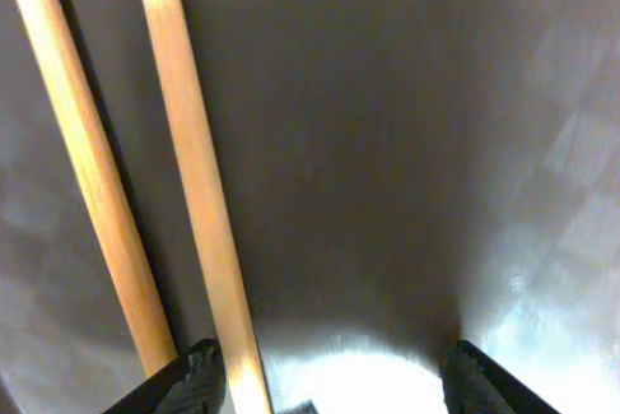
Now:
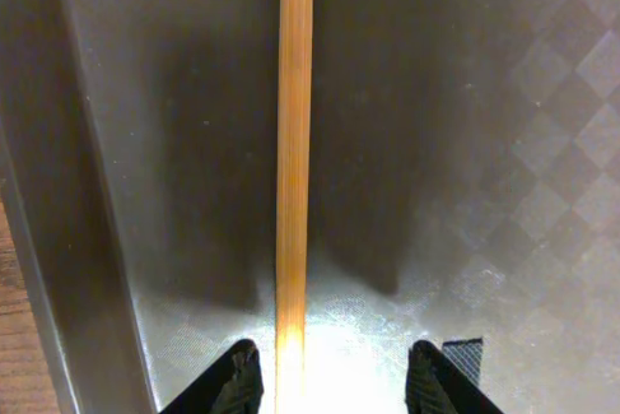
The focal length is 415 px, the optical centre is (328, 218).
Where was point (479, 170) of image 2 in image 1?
[348, 249]
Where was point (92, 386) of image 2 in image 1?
out of view
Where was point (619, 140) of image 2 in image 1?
[518, 177]
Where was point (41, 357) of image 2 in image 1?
out of view
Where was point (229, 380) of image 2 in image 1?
on the gripper
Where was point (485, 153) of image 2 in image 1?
[349, 229]
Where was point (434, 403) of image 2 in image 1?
on the gripper
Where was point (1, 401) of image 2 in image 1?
out of view
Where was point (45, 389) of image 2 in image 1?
out of view
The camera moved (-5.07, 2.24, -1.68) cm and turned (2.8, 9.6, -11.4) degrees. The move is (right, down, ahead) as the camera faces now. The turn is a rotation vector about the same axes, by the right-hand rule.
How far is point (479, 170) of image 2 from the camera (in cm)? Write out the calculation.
In image 1: (348, 249)
Lens distortion: small
Corrected for the turn = (348, 249) rotated by (-2.8, -9.6, 11.4) degrees = (270, 266)
Shift in x = 270 - 479 = -209 px
Pixels from centre = 270 - 328 = -58 px
Depth = (focal length × move right - pixels from centre × move ahead) / shift = (415 × (-5.07) - (-58) × (-1.68)) / (-209) = (-2104.05 - 97.44) / (-209) = -2201.49 / (-209) = 10.5 cm
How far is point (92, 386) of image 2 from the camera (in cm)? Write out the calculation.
In image 1: out of view, so can't triangulate
Depth ≈ 10.7 cm
